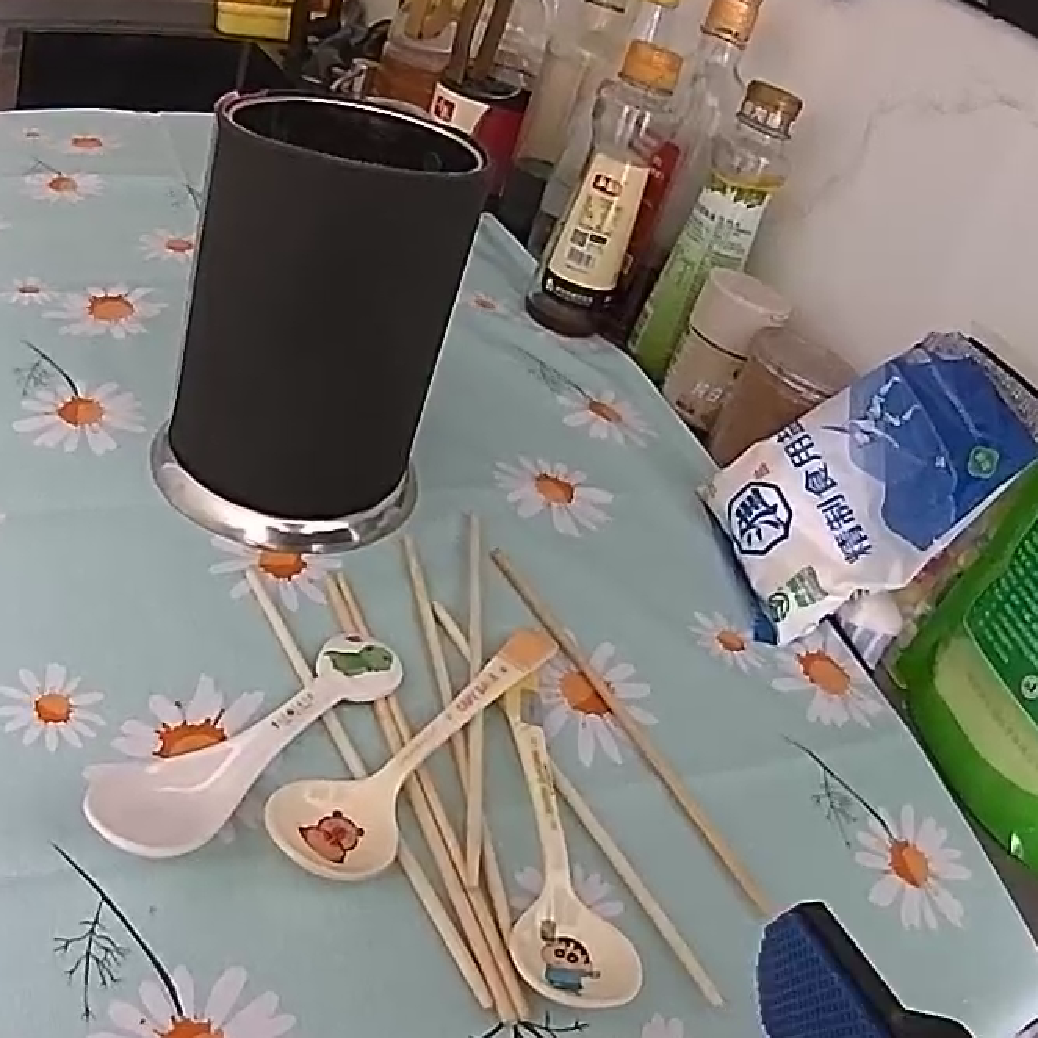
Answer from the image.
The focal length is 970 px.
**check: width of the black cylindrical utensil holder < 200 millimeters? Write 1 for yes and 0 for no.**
1

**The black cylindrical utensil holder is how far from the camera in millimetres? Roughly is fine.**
About 303 millimeters.

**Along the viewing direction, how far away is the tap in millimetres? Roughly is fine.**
The tap sits about 1020 millimeters away.

